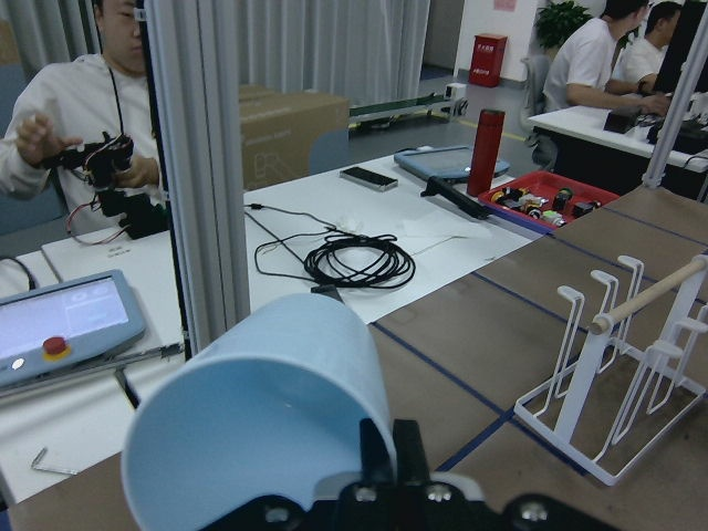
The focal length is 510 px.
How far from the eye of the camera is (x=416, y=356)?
70.8 centimetres

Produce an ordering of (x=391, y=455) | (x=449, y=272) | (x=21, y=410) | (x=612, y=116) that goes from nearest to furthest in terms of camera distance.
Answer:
(x=391, y=455) → (x=21, y=410) → (x=449, y=272) → (x=612, y=116)

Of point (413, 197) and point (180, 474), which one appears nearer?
point (180, 474)

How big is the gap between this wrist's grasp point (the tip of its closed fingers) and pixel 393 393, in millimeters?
496

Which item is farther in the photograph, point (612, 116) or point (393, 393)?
point (612, 116)

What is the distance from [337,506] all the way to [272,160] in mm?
3048

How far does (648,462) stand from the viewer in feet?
1.877

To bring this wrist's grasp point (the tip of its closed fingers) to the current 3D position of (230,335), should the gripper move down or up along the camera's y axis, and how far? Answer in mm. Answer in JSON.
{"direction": "up", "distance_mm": 36}

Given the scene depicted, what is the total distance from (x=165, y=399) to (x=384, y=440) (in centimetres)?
7.2

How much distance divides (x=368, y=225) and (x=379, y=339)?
522 millimetres

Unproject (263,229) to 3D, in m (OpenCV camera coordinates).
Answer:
(-0.213, -0.087, 1.175)

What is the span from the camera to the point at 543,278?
35.48 inches

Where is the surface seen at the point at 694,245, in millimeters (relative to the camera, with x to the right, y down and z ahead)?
(684, -46, 1037)

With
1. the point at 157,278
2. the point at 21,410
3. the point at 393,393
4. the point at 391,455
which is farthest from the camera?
the point at 157,278

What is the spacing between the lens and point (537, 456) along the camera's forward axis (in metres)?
0.573

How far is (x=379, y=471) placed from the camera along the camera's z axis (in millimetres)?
126

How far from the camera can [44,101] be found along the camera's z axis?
129.8cm

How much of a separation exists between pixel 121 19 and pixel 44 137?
38.5cm

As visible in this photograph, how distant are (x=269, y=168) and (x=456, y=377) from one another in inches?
100.72

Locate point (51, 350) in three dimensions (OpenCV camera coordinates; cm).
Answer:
(-43.4, 11.7, 72.8)

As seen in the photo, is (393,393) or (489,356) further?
(489,356)

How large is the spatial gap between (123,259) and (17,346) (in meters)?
0.315

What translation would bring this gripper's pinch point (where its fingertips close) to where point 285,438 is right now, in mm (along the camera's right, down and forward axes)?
(-40, 10, 42)

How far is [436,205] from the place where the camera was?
4.363 feet

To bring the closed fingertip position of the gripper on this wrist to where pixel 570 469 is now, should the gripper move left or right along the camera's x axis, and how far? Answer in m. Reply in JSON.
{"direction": "right", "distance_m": 0.221}

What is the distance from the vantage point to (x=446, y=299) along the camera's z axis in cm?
83.2

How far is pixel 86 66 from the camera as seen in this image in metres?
1.354
